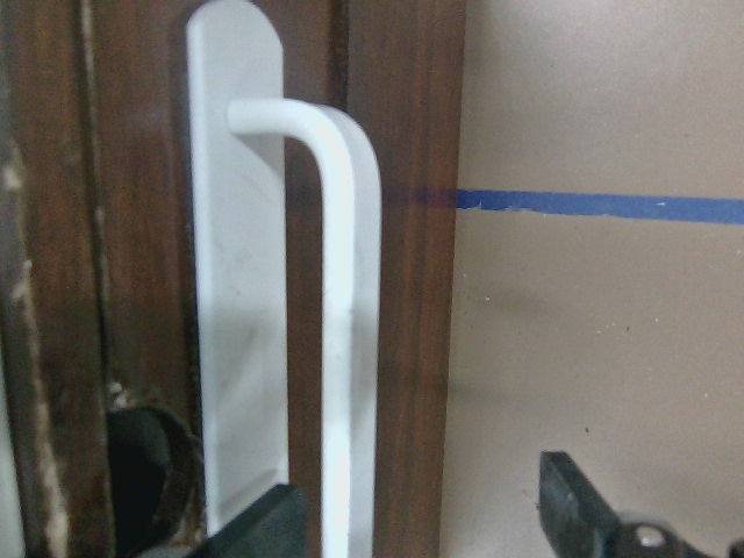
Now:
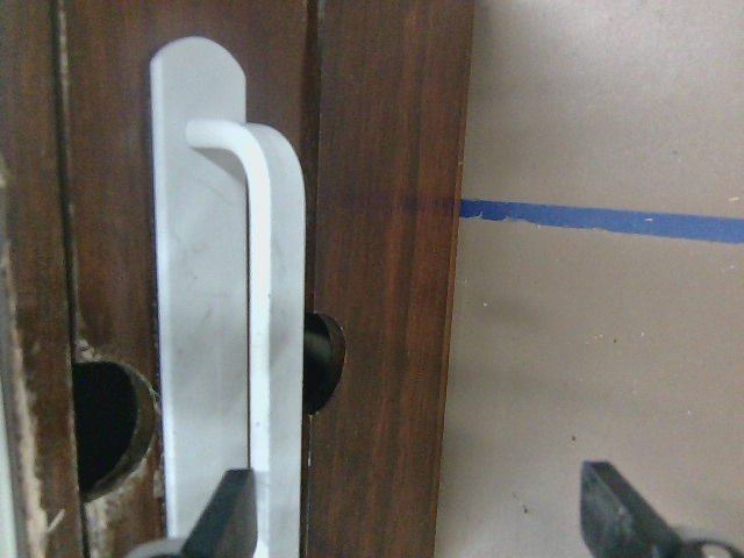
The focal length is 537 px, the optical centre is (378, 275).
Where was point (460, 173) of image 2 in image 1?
[458, 162]
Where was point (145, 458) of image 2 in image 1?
[184, 517]
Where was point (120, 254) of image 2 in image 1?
[156, 269]
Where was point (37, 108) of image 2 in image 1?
[57, 82]
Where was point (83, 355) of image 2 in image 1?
[116, 401]
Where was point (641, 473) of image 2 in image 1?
[658, 459]
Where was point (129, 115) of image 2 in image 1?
[162, 94]
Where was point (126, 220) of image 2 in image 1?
[161, 227]
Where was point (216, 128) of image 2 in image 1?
[272, 109]
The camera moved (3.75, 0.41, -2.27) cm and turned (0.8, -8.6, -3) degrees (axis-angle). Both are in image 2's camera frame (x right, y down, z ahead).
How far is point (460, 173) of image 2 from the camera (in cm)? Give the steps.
Same point in image 1: (458, 162)
Lens distortion: small
Without the rotation = (458, 162) rotated by (-0.8, 8.6, 3) degrees = (548, 173)
Shift in x = 548 − 460 = 88 px
Pixels from centre = 548 − 378 = 170 px
Depth = (focal length × move right − pixels from centre × move ahead) ÷ shift = (537 × 3.75 − 170 × (-2.27)) ÷ 88 = (2013.75 − (-385.9)) ÷ 88 = 2399.65 ÷ 88 = 27.3 cm
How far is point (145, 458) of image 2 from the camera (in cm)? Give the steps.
Same point in image 1: (184, 517)
Lens distortion: small
Without the rotation = (184, 517) rotated by (-0.8, 8.6, 3) degrees = (258, 507)
Shift in x = 258 − 145 = 113 px
Pixels from centre = 258 − 378 = -120 px
Depth = (focal length × move right − pixels from centre × move ahead) ÷ shift = (537 × 3.75 − (-120) × (-2.27)) ÷ 113 = (2013.75 − 272.4) ÷ 113 = 1741.35 ÷ 113 = 15.4 cm
